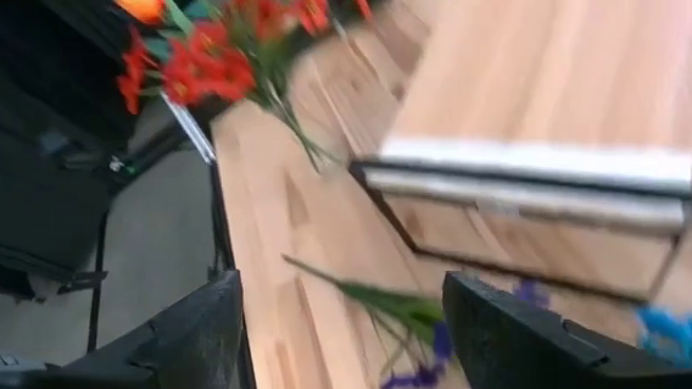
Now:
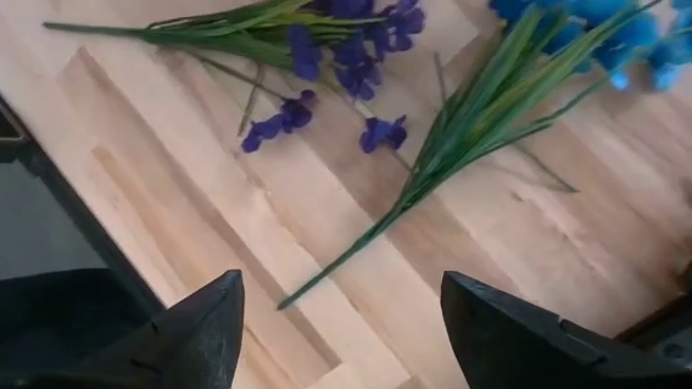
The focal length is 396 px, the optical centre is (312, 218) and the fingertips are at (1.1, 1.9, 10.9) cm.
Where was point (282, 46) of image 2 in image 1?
[428, 328]
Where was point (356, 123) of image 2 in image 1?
out of view
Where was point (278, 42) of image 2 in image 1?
[427, 325]
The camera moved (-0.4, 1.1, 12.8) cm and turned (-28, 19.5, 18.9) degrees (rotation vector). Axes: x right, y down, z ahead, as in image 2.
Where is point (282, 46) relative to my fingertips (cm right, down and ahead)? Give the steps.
In image 1: (428, 328)
Lens distortion: small
Without the rotation = (428, 328) rotated by (28, -19.5, -18.9) degrees = (286, 112)
Disparity in y = 112 − 46 = 66 px
Pixels from centre = 112 − 218 = -106 px
Depth = (focal length × move down − pixels from centre × move ahead) / disparity = (396 × 1.1 − (-106) × 12.8) / 66 = (435.6 − (-1356.8)) / 66 = 1792.4 / 66 = 27.2 cm
Right of the camera = (x − centre x) × depth / focal length = (282 − 312) × 27.2 / 396 = -2.1 cm
Down from the camera = (y − centre y) × depth / focal length = (46 − 218) × 27.2 / 396 = -11.8 cm
From the fingertips = (right, down, depth) − fingertips = (-2.1, -11.8, 27.2) − (1.1, 1.9, 10.9) = (-3.2, -13.7, 16.3) cm
Would closing now pinch that exact spot? no
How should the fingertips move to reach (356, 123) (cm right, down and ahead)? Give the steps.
In image 1: out of view, so can't triangulate
Depth ≈ 27.9 cm
Right of the camera = (x − centre x) × depth / focal length = (356 − 312) × 27.9 / 396 = 3.1 cm
Down from the camera = (y − centre y) × depth / focal length = (123 − 218) × 27.9 / 396 = -6.7 cm
From the fingertips = (right, down, depth) − fingertips = (3.1, -6.7, 27.9) − (1.1, 1.9, 10.9) = (2.0, -8.6, 17.0) cm
Would closing now pinch that exact spot? no
